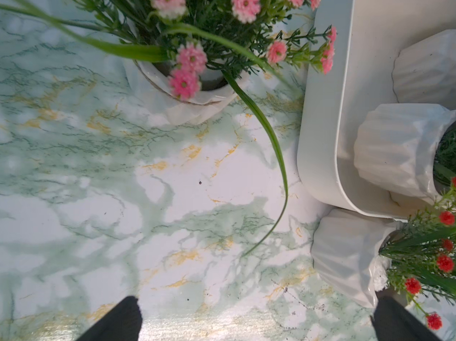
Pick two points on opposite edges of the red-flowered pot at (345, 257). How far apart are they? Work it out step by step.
Real span ≈ 7.9 cm
Edges: (338, 291), (362, 215)
Apparent span = √((362 − 338)² + (291 − 215)²) = 80 px
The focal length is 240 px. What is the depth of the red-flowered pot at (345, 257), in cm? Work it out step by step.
Distance from the camera = focal length × real span / apparent span = 240 × 7.9 / 80 = 23.7 cm
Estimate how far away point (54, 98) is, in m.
0.188
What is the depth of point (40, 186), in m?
0.184
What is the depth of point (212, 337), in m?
0.238
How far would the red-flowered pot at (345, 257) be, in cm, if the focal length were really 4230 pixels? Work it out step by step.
Distance from the camera = focal length × real span / apparent span = 4230 × 7.9 / 80 = 417.7 cm
